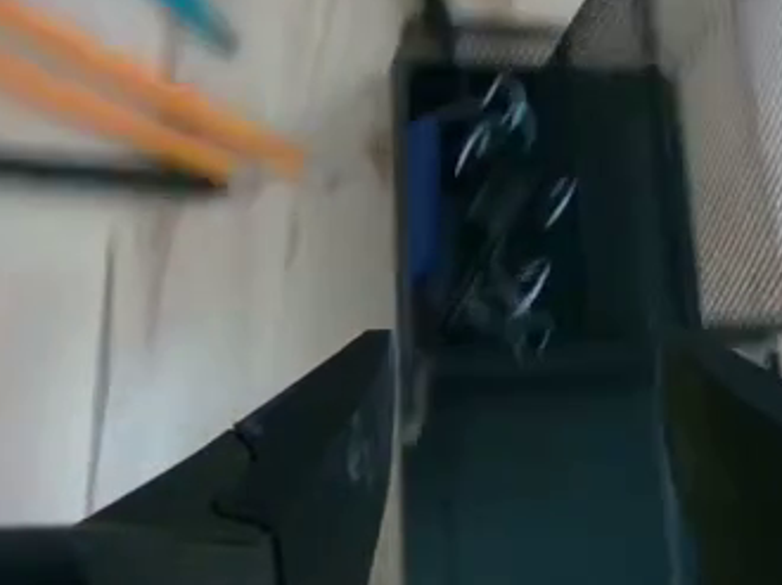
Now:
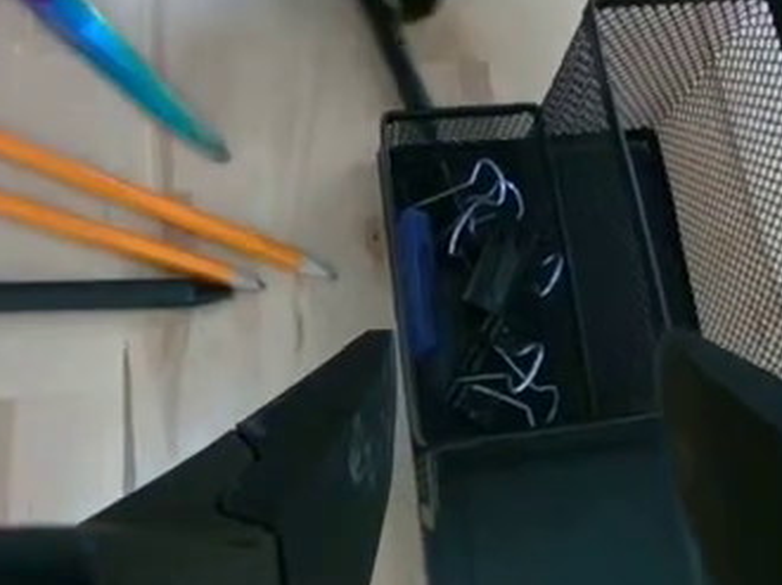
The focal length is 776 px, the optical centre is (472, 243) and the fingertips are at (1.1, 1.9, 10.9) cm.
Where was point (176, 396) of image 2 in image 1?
[160, 290]
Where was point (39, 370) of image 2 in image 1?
[18, 246]
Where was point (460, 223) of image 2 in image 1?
[470, 144]
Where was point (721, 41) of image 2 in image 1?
out of view
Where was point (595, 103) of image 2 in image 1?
[625, 31]
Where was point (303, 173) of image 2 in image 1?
[313, 73]
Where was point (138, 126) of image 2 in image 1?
[145, 8]
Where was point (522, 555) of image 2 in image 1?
[503, 480]
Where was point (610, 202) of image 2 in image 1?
[627, 136]
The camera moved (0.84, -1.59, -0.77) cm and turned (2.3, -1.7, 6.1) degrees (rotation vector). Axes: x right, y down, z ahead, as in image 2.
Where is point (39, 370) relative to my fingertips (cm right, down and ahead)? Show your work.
In image 1: (18, 246)
Lens distortion: small
Without the rotation = (18, 246) rotated by (-2.3, 1.7, -6.1) degrees = (52, 323)
Disparity in y = 323 − 370 = -47 px
Pixels from centre = 323 − 243 = 80 px
Depth = (focal length × move down − pixels from centre × move ahead) ÷ disparity = (776 × (-1.59) − 80 × (-0.77)) ÷ (-47) = (-1233.84 − (-61.6)) ÷ (-47) = -1172.24 ÷ (-47) = 24.9 cm
Right of the camera ≈ -14.1 cm
Down from the camera ≈ 4.1 cm
From the fingertips = (right, down, depth) − fingertips = (-14.1, 4.1, 24.9) − (1.1, 1.9, 10.9) = (-15.2, 2.2, 14.0) cm
Between the fingers? no
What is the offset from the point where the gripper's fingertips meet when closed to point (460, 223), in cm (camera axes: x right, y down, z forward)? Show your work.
In image 1: (470, 144)
Lens distortion: small
Without the rotation = (470, 144) rotated by (-2.3, 1.7, -6.1) degrees = (484, 175)
Disparity in y = 175 − 223 = -48 px
Pixels from centre = 175 − 243 = -68 px
Depth = (focal length × move down − pixels from centre × move ahead) ÷ disparity = (776 × (-1.59) − (-68) × (-0.77)) ÷ (-48) = (-1233.84 − 52.36) ÷ (-48) = -1286.2 ÷ (-48) = 26.8 cm
Right of the camera = (x − centre x) × depth ÷ focal length = (460 − 472) × 26.8 ÷ 776 = -0.4 cm
Down from the camera = (y − centre y) × depth ÷ focal length = (223 − 243) × 26.8 ÷ 776 = -0.7 cm
From the fingertips = (right, down, depth) − fingertips = (-0.4, -0.7, 26.8) − (1.1, 1.9, 10.9) = (-1.5, -2.6, 15.9) cm
Between the fingers? no
